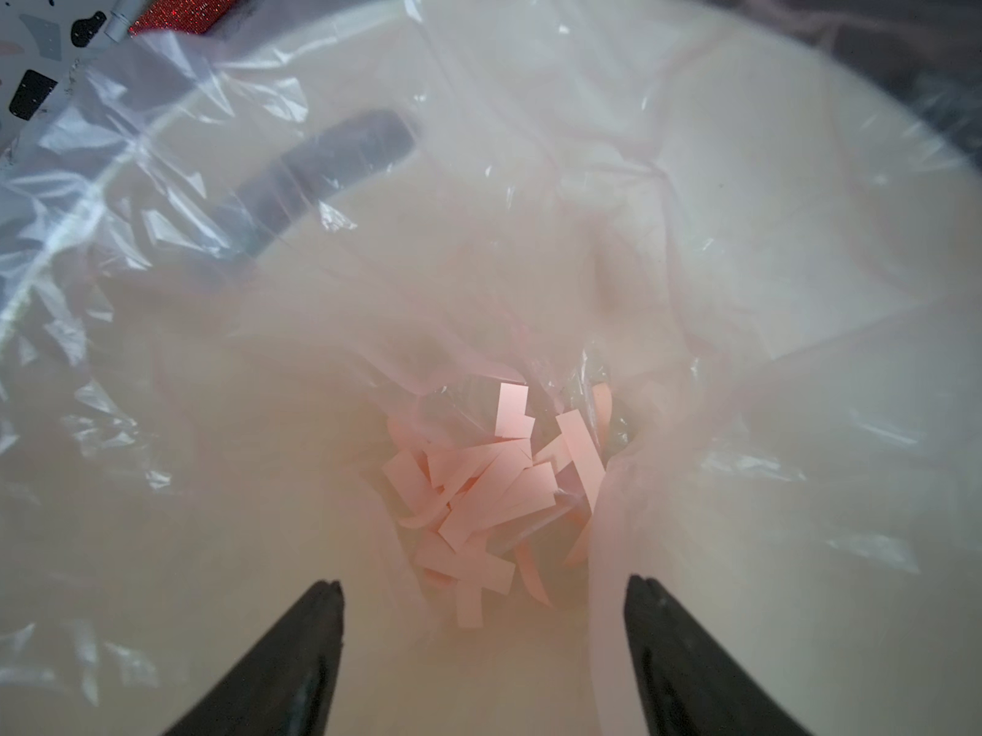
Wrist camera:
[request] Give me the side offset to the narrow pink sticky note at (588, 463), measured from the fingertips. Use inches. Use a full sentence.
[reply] To line the gripper up with the narrow pink sticky note at (588, 463), it needs to move 2.8 in right.
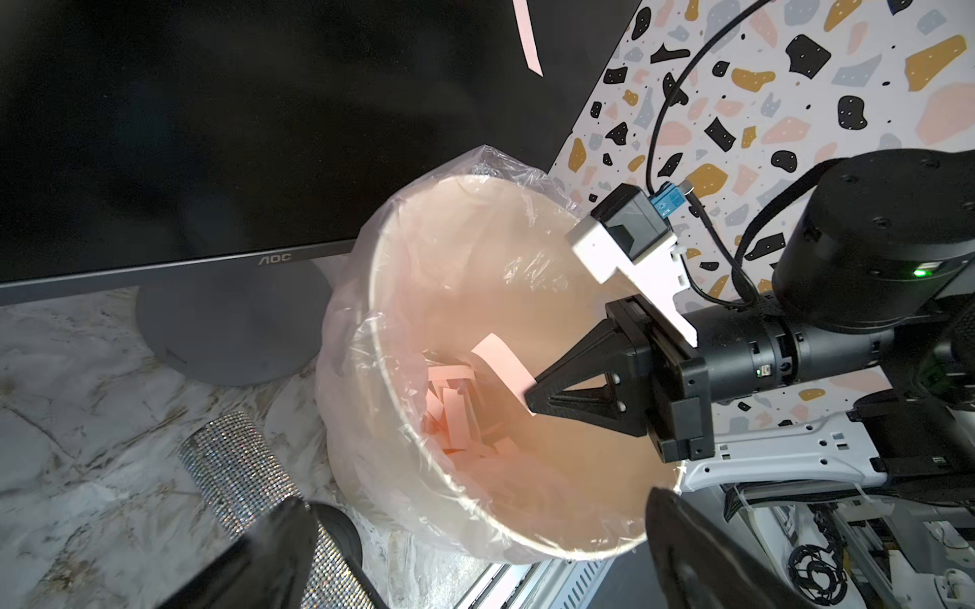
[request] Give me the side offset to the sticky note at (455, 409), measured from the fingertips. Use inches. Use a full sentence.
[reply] To line the gripper up with the sticky note at (455, 409), it needs to move 1.2 in left.
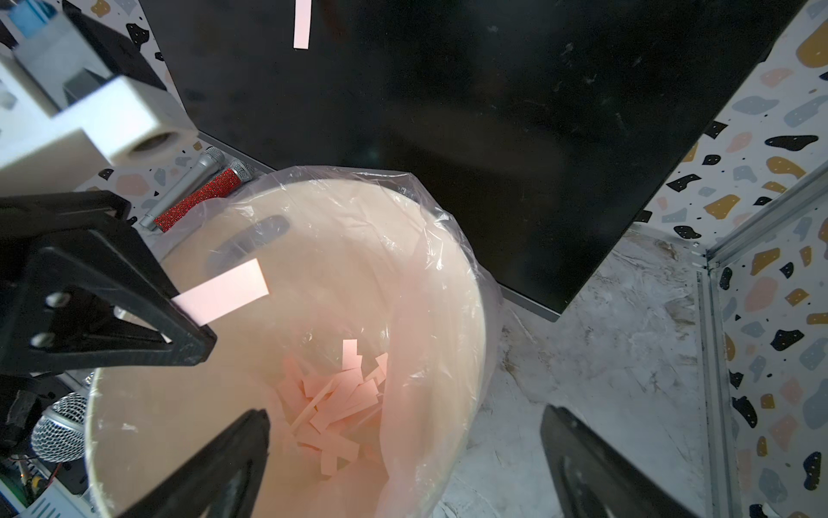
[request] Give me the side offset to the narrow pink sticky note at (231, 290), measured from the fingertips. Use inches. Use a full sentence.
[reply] To line the gripper up with the narrow pink sticky note at (231, 290), it needs to move 3.7 in left.
